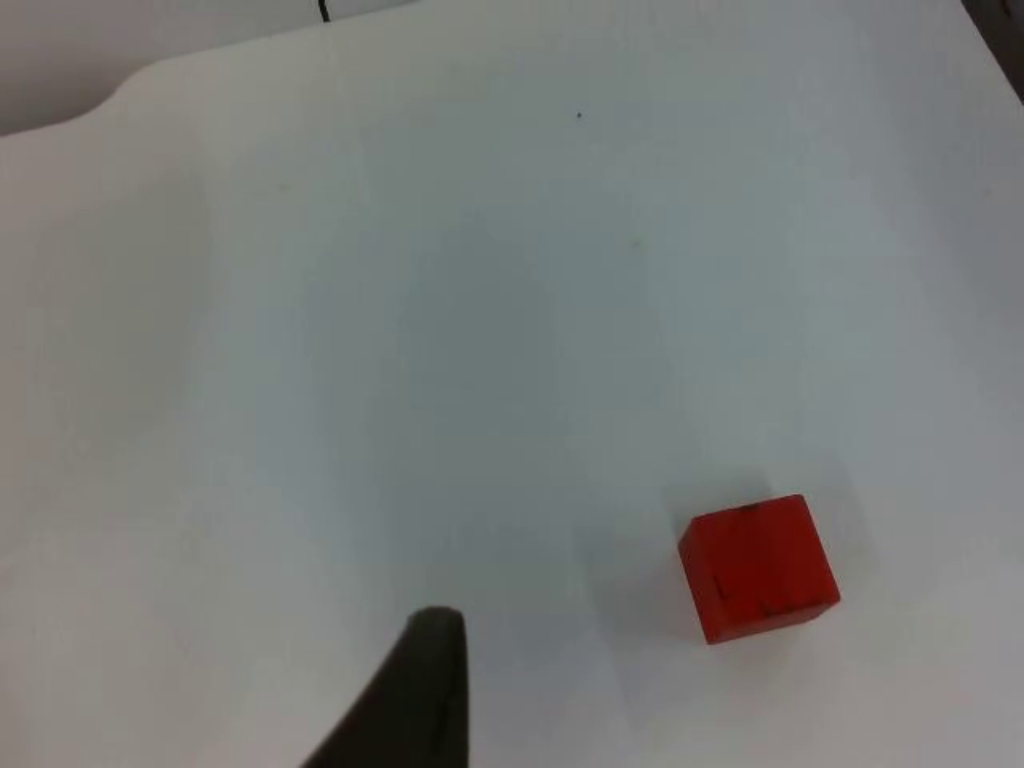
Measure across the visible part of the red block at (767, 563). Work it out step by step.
Actual size ≈ 6.2 cm
Edges: (690, 587), (821, 548)
Apparent size = √((821 - 690)² + (587 - 548)²) = 137 px
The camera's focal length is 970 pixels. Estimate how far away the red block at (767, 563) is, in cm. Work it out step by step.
Depth = focal length × actual size / apparent size = 970 × 6.2 / 137 = 43.9 cm
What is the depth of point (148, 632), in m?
0.460
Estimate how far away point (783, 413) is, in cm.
49.3
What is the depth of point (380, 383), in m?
0.507
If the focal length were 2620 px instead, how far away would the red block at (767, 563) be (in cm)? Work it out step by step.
Depth = focal length × actual size / apparent size = 2620 × 6.2 / 137 = 118.6 cm
